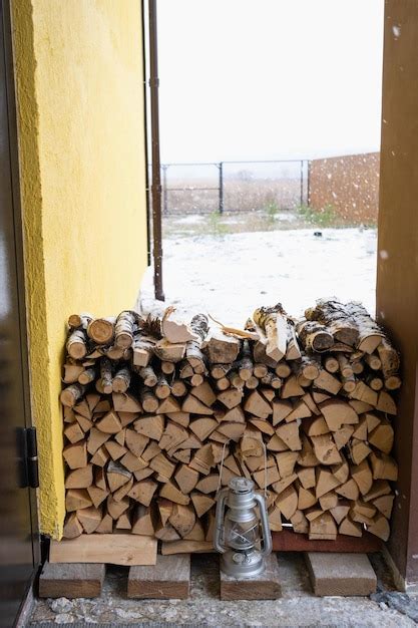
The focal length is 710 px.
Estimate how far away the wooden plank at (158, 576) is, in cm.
242.0
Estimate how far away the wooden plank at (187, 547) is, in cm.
257.0
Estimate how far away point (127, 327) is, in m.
2.496
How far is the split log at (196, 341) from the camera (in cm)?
249.0
